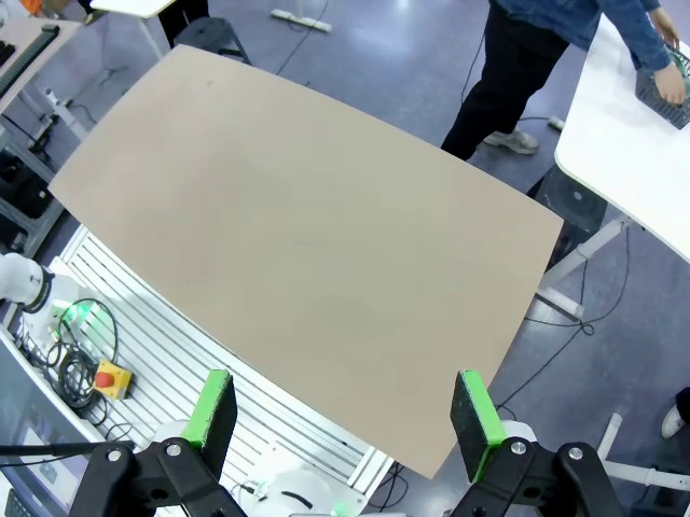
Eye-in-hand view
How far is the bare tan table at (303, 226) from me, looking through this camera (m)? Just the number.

0.78

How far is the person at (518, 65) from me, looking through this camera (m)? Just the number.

1.02

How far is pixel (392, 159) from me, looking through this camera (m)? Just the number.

0.82

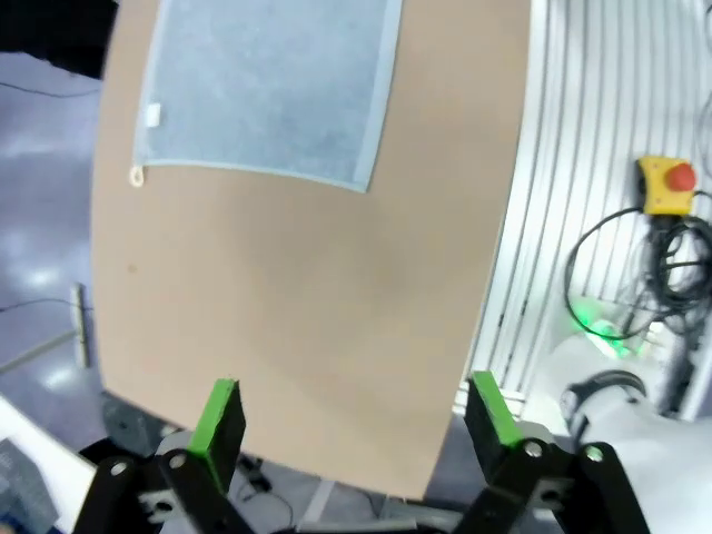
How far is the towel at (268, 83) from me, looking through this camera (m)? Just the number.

0.44

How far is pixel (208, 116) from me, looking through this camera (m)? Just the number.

0.47

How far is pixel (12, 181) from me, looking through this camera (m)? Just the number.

1.79

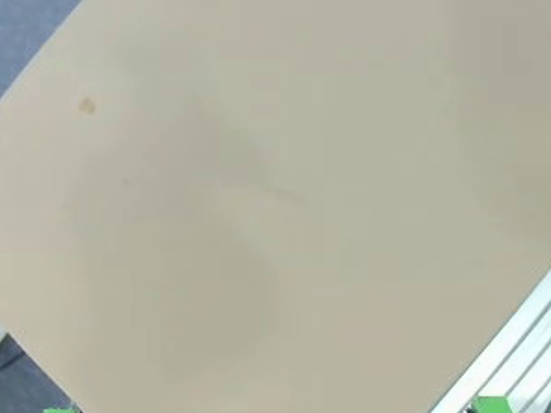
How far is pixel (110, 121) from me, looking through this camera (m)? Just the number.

0.74

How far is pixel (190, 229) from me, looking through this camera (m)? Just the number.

0.71

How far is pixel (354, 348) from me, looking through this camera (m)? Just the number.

0.67

